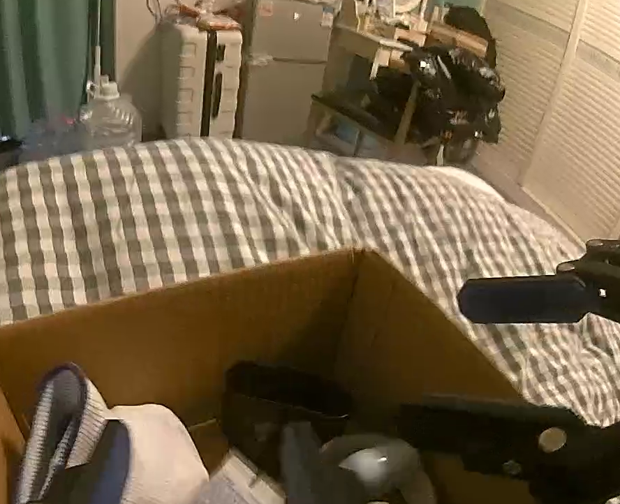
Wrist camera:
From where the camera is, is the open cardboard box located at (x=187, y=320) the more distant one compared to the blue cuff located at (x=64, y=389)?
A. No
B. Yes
B.
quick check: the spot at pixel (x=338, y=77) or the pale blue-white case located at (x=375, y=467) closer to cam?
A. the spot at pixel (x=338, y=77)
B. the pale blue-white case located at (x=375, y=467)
B.
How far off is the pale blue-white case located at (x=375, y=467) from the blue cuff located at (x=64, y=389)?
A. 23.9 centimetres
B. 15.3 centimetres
B.
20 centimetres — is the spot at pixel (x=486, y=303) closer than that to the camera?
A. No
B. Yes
B.
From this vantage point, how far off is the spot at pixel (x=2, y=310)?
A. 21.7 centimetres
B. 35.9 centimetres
A.
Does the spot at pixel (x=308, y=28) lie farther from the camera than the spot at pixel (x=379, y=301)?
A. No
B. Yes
B.
